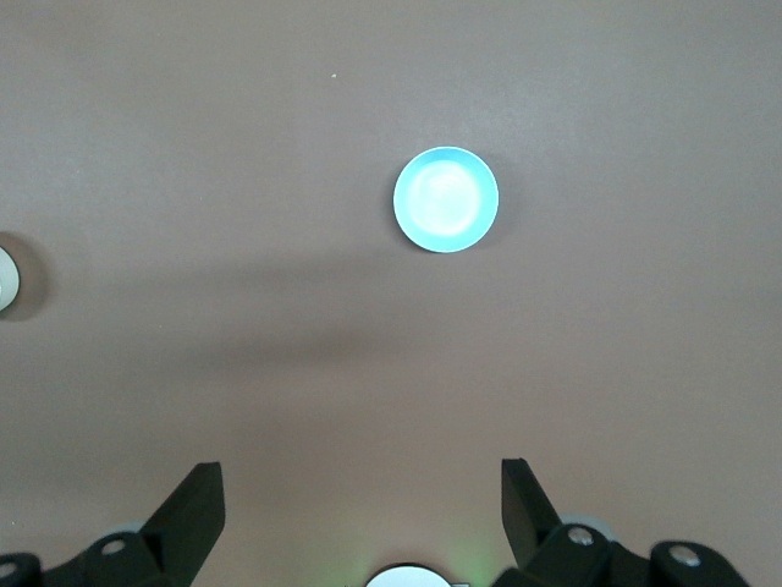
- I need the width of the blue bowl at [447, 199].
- About 126 mm
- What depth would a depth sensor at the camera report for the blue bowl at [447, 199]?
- About 584 mm
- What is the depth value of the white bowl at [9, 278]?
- About 608 mm
